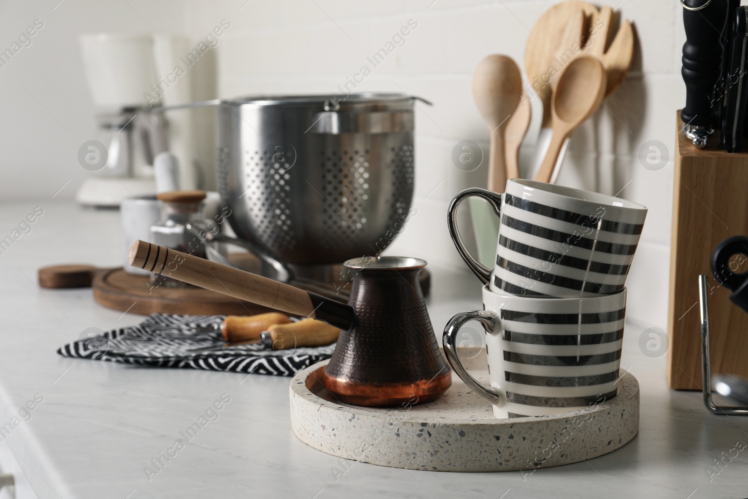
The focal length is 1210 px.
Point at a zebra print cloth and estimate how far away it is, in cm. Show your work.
Location: (185, 338)
Edge pixels: (61, 347), (331, 356)
Apparent size = sqrt((331 - 61)^2 + (356 - 347)^2) = 270 px
Actual size ≈ 25.2 cm
Depth = focal length * actual size / apparent size = 1210 * 25.2 / 270 = 112.9 cm
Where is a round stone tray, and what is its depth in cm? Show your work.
Location: (457, 429)
Edge pixels: (292, 423), (636, 431)
Apparent size = sqrt((636 - 292)^2 + (431 - 423)^2) = 344 px
Actual size ≈ 24.0 cm
Depth = focal length * actual size / apparent size = 1210 * 24.0 / 344 = 84.4 cm
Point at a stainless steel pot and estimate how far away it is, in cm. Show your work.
Location: (317, 173)
Edge pixels: (219, 173), (413, 174)
Apparent size = sqrt((413 - 219)^2 + (174 - 173)^2) = 194 px
Actual size ≈ 22.1 cm
Depth = focal length * actual size / apparent size = 1210 * 22.1 / 194 = 137.8 cm
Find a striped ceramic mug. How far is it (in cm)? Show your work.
Location: (557, 240)
Edge pixels: (450, 233), (636, 244)
Apparent size = sqrt((636 - 450)^2 + (244 - 233)^2) = 186 px
Actual size ≈ 13.0 cm
Depth = focal length * actual size / apparent size = 1210 * 13.0 / 186 = 84.6 cm
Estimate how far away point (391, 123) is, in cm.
138.5
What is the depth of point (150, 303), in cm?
133.4
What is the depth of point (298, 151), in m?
1.354
